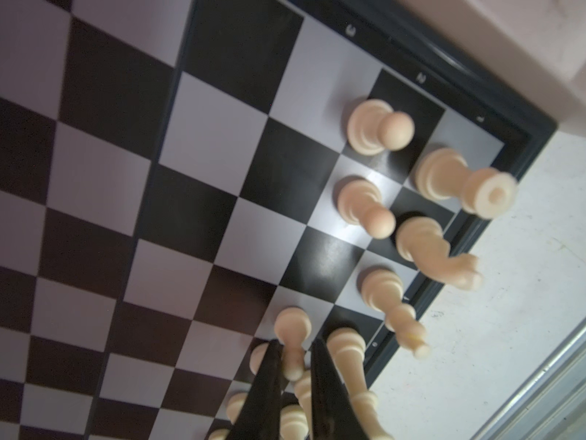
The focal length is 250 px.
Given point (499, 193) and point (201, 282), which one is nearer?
point (499, 193)

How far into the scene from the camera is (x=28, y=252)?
0.086 m

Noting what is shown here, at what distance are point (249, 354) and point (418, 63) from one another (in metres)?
0.126

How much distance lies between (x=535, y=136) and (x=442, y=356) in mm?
132

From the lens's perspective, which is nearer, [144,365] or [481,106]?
[481,106]

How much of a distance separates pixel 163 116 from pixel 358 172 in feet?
0.218

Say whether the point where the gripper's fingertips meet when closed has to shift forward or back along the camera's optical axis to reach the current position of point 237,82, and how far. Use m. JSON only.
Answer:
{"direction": "back", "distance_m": 0.020}

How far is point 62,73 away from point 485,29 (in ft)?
0.373

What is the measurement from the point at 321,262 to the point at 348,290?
0.019 meters

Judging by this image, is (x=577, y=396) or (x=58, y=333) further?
(x=577, y=396)

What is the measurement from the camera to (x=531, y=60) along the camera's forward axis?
0.203ft

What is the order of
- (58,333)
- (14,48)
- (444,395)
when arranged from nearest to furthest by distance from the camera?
(14,48) < (58,333) < (444,395)

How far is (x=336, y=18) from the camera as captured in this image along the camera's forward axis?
71 millimetres

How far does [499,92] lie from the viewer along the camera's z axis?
82 millimetres

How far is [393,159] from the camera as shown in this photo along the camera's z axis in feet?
0.289

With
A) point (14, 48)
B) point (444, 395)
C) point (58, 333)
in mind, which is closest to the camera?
point (14, 48)

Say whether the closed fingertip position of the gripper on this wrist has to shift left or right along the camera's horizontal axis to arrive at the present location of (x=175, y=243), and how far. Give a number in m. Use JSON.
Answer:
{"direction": "left", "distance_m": 0.042}

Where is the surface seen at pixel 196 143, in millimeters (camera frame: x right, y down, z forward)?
(-31, -23, 79)

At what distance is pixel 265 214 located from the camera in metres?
0.091

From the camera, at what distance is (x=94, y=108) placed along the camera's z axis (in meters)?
0.073

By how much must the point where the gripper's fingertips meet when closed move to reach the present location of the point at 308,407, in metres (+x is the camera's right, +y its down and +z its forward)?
(0.008, 0.029, 0.018)

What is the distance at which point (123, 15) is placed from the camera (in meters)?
0.066

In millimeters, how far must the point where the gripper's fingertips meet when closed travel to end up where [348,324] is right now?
34

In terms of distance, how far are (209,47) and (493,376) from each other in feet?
0.804

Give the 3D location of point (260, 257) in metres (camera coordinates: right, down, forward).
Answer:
(-0.013, 0.014, 0.097)

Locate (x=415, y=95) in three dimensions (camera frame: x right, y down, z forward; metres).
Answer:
(0.040, -0.038, 0.081)

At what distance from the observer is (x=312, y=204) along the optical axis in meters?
0.091
